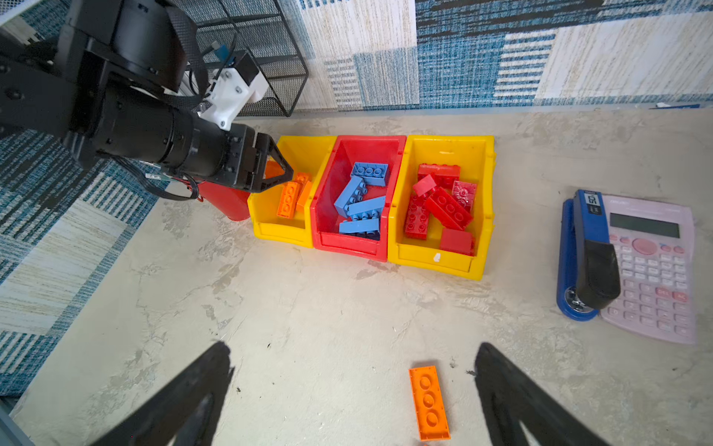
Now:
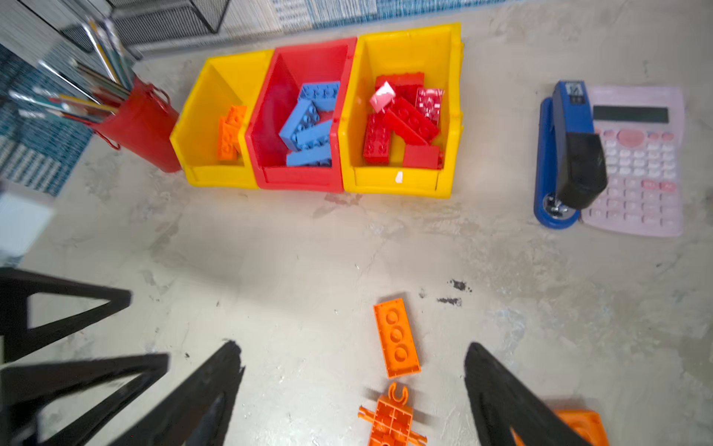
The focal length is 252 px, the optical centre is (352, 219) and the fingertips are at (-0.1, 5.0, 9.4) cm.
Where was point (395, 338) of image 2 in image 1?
[427, 403]
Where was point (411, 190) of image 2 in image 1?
[446, 269]
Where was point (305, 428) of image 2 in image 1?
out of view
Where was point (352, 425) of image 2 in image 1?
out of view
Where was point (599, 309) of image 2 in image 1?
[618, 403]
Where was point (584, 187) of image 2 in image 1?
[600, 292]
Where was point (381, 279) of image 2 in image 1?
[416, 345]
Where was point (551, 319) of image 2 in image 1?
[572, 406]
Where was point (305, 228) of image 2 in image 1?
[349, 287]
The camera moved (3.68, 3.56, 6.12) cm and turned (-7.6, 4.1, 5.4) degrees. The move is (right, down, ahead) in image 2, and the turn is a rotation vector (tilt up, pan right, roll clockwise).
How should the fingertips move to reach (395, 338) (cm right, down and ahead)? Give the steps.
Match in image 1: (427, 403)
Lens distortion: small
Corrected for the turn = (427, 403) rotated by (7.6, -4.1, -5.4) degrees = (416, 347)
Shift in x = 416 - 395 = 21 px
Pixels from centre = 416 - 352 = 64 px
Depth = (focal length * move right - pixels from centre * move ahead) / shift = (252 * 3.68 - 64 * 6.12) / 21 = (927.36 - 391.68) / 21 = 535.68 / 21 = 25.5 cm
Right of the camera ~ 4.4 cm
Down from the camera ~ 11.3 cm
Offset = (right, down, depth) - fingertips = (4.4, 11.3, 25.5) - (-0.1, 5.0, 9.4) = (4.5, 6.3, 16.1) cm
Would closing now pinch that exact spot? no
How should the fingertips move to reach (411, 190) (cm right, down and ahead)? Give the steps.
Match in image 1: (446, 269)
Lens distortion: small, but non-square pixels can throw off triangulation
Depth by eye ~ 27.5 cm
Right of the camera ~ 6.4 cm
Down from the camera ~ -3.0 cm
Offset = (right, down, depth) - fingertips = (6.4, -3.0, 27.5) - (-0.1, 5.0, 9.4) = (6.5, -8.0, 18.1) cm
Would closing now pinch that exact spot? no
